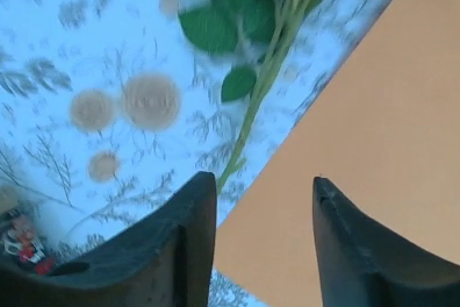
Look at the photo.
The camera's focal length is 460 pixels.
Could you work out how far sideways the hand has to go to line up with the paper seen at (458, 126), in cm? 13.8 centimetres right
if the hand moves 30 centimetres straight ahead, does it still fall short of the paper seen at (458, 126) Nope
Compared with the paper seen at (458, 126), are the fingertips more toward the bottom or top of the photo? Bottom
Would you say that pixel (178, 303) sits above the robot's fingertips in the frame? Nope
